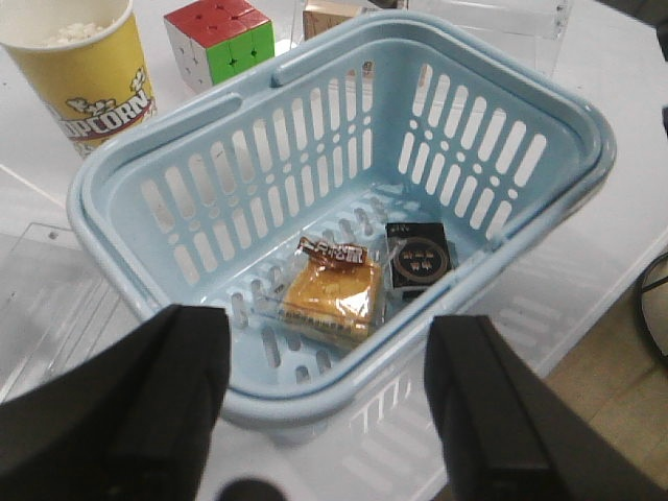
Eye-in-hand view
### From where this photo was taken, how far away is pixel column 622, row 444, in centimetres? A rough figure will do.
113 cm

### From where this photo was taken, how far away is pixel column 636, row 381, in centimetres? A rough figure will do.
121 cm

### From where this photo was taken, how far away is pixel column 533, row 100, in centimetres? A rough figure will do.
37 cm

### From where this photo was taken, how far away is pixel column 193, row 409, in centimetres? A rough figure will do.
9 cm

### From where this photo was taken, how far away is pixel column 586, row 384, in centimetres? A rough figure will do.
121 cm

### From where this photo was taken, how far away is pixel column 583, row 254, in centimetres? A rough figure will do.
50 cm

